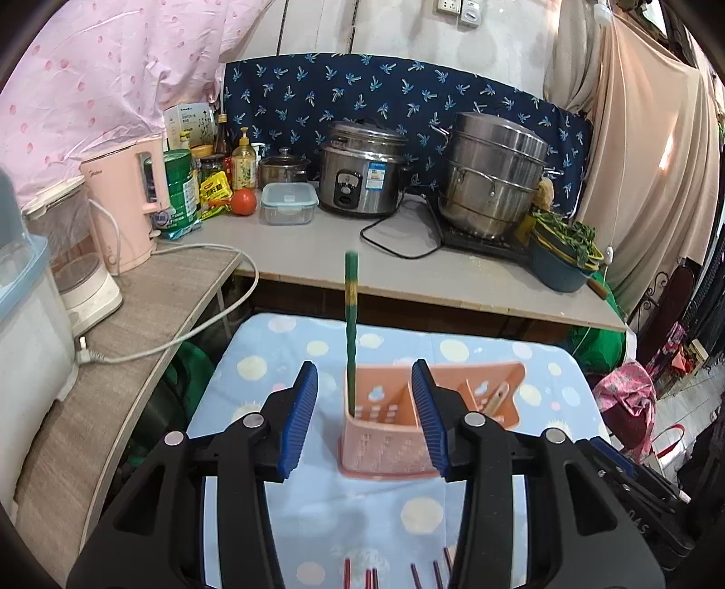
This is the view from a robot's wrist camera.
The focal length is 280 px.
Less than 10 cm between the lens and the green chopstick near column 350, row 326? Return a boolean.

false

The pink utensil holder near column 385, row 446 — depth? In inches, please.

8.5 in

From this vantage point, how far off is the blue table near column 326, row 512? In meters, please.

0.232 m

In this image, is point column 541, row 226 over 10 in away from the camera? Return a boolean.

true

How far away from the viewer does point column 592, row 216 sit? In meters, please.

0.780 m

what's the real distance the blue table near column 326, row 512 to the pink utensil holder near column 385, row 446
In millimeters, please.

122 mm

